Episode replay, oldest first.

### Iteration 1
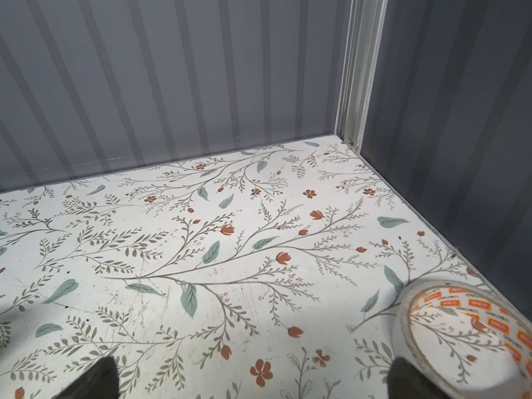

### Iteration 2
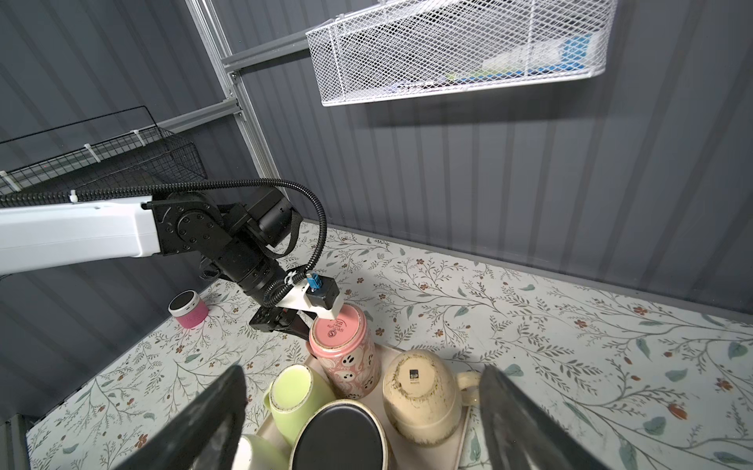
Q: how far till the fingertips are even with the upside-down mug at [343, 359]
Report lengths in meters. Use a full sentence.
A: The fingertips would come level with the upside-down mug at [343, 359] after a forward move of 0.184 m.

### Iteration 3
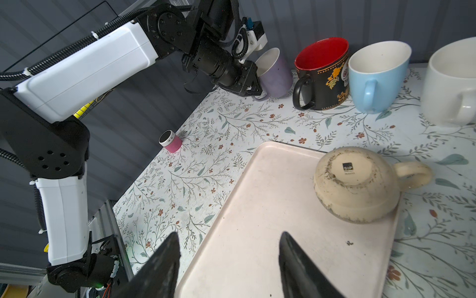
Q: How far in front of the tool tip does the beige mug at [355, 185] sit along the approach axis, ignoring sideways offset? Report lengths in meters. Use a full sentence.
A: The remaining forward travel before the fingers are even with the beige mug at [355, 185] is 0.103 m.
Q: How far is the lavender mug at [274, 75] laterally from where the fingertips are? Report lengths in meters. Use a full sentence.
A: The side offset from the fingertips to the lavender mug at [274, 75] works out to 0.101 m right.
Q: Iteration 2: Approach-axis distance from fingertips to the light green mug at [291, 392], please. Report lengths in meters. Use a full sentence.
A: For the fingertips to be even with the light green mug at [291, 392], the arm must advance 0.150 m.
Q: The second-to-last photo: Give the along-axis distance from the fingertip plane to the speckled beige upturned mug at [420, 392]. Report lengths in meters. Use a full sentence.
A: Only counting the approach direction, the speckled beige upturned mug at [420, 392] is forward of the fingertip plane by 0.134 m.
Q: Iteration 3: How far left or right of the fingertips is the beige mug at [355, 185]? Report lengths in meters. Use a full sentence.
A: The sideways correction needed to align the end effector with the beige mug at [355, 185] is 0.154 m right.
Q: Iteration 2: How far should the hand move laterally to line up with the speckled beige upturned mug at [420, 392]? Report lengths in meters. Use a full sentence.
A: The lateral shift required before the jaws line up with the speckled beige upturned mug at [420, 392] is 0.063 m right.
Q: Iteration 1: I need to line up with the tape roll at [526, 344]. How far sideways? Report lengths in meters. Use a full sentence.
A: Measured left/right from the fingertips, the tape roll at [526, 344] sits 0.182 m right.
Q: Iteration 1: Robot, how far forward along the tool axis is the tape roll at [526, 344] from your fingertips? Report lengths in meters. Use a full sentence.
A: The approach depth from the fingertips to the tape roll at [526, 344] is about 0.067 m.
